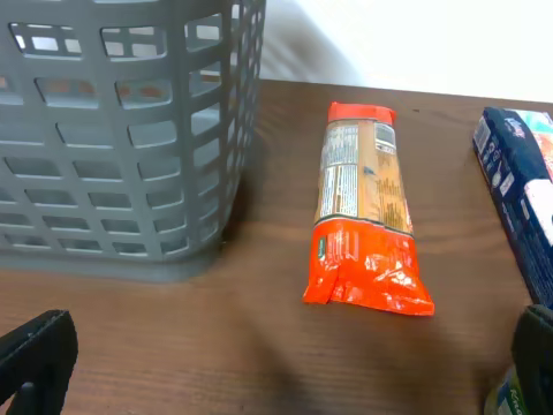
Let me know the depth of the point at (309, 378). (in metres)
Roughly 0.239m from the viewpoint.

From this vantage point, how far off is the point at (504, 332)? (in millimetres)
Around 264mm.

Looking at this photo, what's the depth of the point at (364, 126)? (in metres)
Roughly 0.417m.

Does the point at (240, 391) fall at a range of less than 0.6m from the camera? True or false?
True.

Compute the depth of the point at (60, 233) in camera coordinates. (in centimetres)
Maybe 26.0cm.

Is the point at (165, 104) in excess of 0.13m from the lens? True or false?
True.

